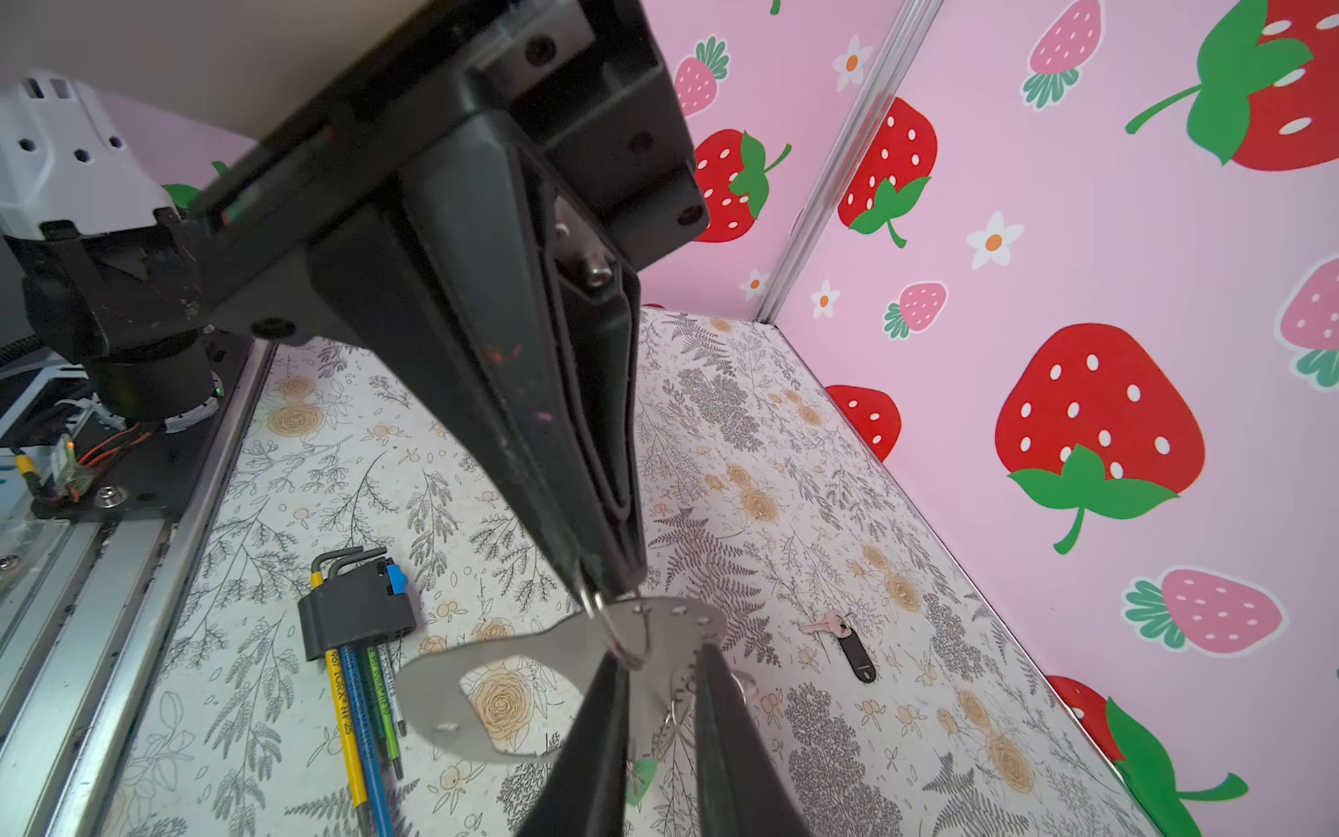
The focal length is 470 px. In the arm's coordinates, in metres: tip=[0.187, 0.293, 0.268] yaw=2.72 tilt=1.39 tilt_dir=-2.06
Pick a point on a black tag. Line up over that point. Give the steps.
Black tag: at (847, 646)
Spot straight below the gripper: below the image
Gap right in the image ≈ 0.277 m
Gap up in the image ≈ 0.168 m
Image right, in the arm's axes = (cos(yaw), sin(yaw)) = (cos(2.72), sin(2.72)) = (-0.912, 0.409)
Image up, in the arm's axes = (-sin(yaw), cos(yaw)) = (-0.409, -0.912)
Move = gap right × image right + gap up × image up = 0.277 × (-0.912, 0.409) + 0.168 × (-0.409, -0.912) = (-0.321, -0.040) m
Target = tip + move = (0.187, 0.293) + (-0.321, -0.040) = (-0.134, 0.253) m
Length of the move = √((-0.321)² + (-0.040)²) = 0.323 m
Lined up before the move (within 0.02 m)? 0.323 ≥ 0.02, so no
